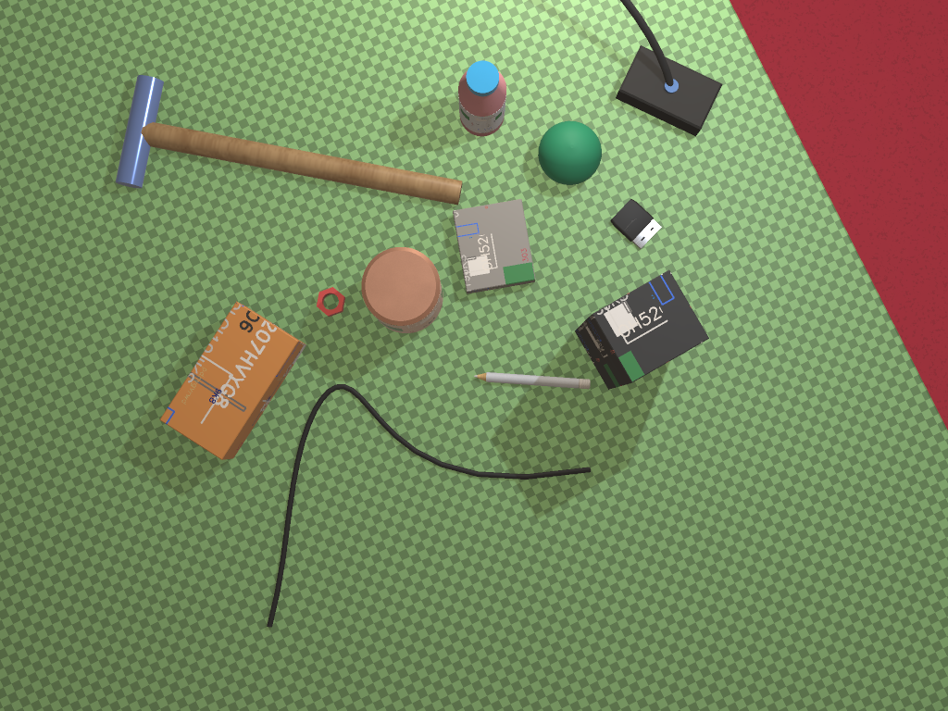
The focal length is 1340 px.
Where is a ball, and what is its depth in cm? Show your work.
Position in the image: (569, 153)
Edges: (538, 153), (601, 153)
Apparent size = 601 - 538 = 63 px
Actual size ≈ 6.2 cm
Depth = focal length · actual size / apparent size = 1340 · 6.2 / 63 = 131.9 cm
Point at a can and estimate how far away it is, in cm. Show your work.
Position in the image: (403, 290)
Edges: (373, 258), (434, 319)
Apparent size = √((434 - 373)² + (319 - 258)²) = 86 px
Actual size ≈ 8.3 cm
Depth = focal length · actual size / apparent size = 1340 · 8.3 / 86 = 129.3 cm
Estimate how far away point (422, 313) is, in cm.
124.7
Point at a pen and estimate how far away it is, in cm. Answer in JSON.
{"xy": [535, 380], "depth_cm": 134.4}
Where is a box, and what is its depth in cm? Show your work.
Position in the image: (641, 331)
Edges: (620, 297), (659, 365)
Apparent size = √((659 - 620)² + (365 - 297)²) = 78 px
Actual size ≈ 6.7 cm
Depth = focal length · actual size / apparent size = 1340 · 6.7 / 78 = 115.1 cm
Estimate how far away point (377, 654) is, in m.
1.340
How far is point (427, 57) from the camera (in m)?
1.372
